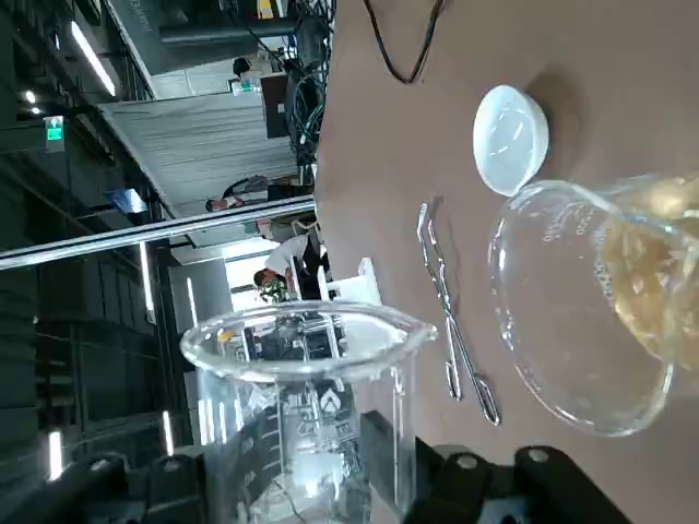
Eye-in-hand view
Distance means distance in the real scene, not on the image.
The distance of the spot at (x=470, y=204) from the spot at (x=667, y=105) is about 19 cm.
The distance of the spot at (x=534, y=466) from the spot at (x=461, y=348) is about 37 cm.
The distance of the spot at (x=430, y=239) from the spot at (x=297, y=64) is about 72 cm.
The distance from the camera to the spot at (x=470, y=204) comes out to 37 cm.
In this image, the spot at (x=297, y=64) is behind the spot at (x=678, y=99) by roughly 82 cm.
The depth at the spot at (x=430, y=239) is 48 cm.
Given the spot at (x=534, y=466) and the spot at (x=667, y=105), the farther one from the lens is the spot at (x=667, y=105).
